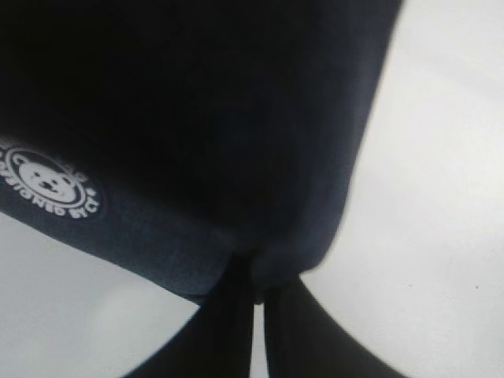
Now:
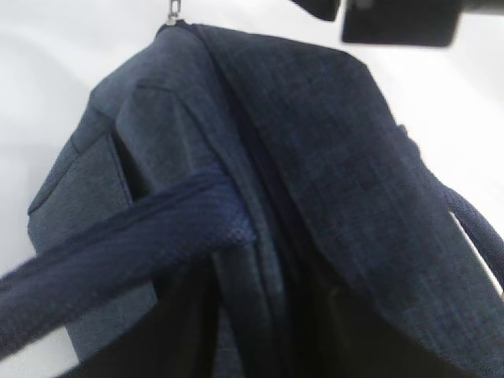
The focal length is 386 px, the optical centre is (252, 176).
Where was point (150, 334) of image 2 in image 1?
on the gripper
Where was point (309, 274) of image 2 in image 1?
on the gripper
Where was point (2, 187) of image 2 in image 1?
out of view
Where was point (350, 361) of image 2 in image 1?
on the gripper
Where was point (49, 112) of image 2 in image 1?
out of view
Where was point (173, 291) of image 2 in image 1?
on the gripper
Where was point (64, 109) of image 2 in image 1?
out of view
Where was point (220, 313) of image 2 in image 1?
on the gripper
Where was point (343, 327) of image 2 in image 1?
on the gripper
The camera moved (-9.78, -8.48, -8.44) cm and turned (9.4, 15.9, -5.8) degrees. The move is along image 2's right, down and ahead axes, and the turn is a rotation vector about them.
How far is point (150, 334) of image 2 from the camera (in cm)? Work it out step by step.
Same point in image 1: it moves with the camera, so can't triangulate
Depth by eye: about 7.4 cm
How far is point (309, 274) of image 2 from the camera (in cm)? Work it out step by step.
Same point in image 1: it moves with the camera, so can't triangulate
Depth by eye: about 10.0 cm
